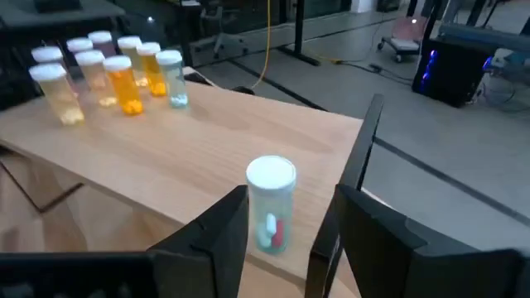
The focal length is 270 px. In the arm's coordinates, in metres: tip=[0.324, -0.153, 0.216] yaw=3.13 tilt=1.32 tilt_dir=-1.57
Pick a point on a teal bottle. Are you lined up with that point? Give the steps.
Teal bottle: at (271, 203)
Spot straight below the gripper: (291, 290)
Error right in the picture ~ -0.011 m
Error up in the picture ~ 0.021 m
Picture right, in the arm's axes = (cos(yaw), sin(yaw)) = (cos(3.13), sin(3.13)) = (-1.000, 0.012)
Picture up, in the arm's axes = (-sin(yaw), cos(yaw)) = (-0.012, -1.000)
Move = error right * picture right + error up * picture up = -0.011 * (-1.000, 0.012) + 0.021 * (-0.012, -1.000) = (0.011, -0.021) m
New position = tip + move = (0.324, -0.153) + (0.011, -0.021) = (0.335, -0.174) m
Length of the move = sqrt(0.011**2 + (-0.021)**2) = 0.024 m
Lined up (within 0.02 m)? 0.024 >= 0.02, so no
